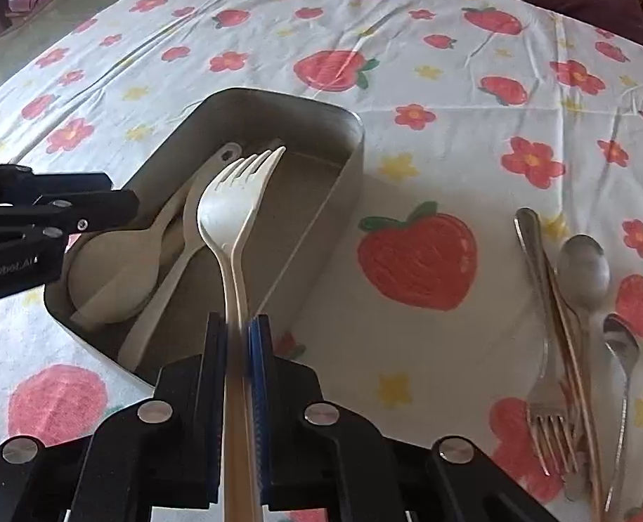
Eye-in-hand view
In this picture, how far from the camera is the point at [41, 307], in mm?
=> Roughly 259 millimeters.
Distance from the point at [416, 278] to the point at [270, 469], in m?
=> Close to 0.206 meters.
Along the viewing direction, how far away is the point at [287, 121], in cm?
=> About 30.7 centimeters.
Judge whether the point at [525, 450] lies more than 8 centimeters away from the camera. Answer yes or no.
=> yes
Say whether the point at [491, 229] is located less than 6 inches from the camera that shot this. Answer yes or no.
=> no
